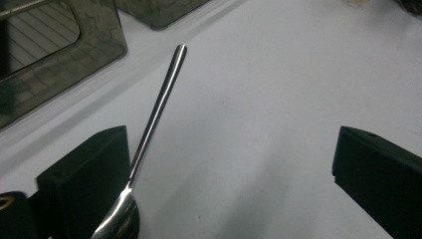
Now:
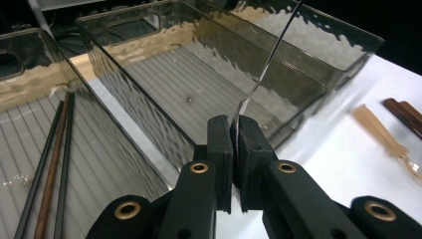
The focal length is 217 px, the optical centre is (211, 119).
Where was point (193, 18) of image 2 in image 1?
out of view
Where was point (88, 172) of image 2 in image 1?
[29, 17]
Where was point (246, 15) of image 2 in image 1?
out of view
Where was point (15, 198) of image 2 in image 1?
out of view
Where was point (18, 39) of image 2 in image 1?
out of view
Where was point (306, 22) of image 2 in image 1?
out of view
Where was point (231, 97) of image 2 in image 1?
out of view
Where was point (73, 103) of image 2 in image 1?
out of view
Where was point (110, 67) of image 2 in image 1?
out of view
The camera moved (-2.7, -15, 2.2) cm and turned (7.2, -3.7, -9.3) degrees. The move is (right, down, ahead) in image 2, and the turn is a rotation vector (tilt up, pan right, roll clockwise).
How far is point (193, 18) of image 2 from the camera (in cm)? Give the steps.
In image 1: out of view, so can't triangulate
Depth ≈ 33.9 cm
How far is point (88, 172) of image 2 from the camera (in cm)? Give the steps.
In image 1: (29, 17)
Lens distortion: small
Without the rotation = (29, 17) rotated by (-7.2, 3.7, 9.3) degrees = (75, 29)
Parallax in y = 29 − 172 = -143 px
Pixels from centre = 29 − 119 = -90 px
Depth = (focal length × move down − pixels from centre × move ahead) ÷ parallax = (217 × (-15) − (-90) × 2.2) ÷ (-143) = (-3255 − (-198)) ÷ (-143) = -3057 ÷ (-143) = 21.4 cm
